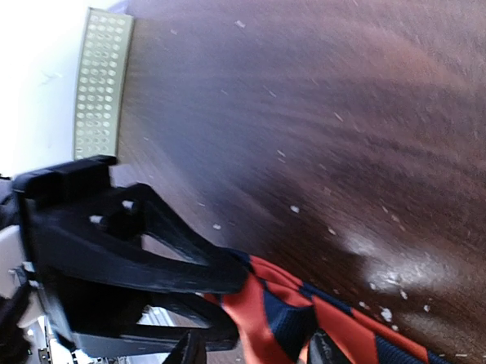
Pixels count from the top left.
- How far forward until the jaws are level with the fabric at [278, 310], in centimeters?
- 0.9 cm
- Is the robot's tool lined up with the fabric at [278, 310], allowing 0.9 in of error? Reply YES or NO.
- YES
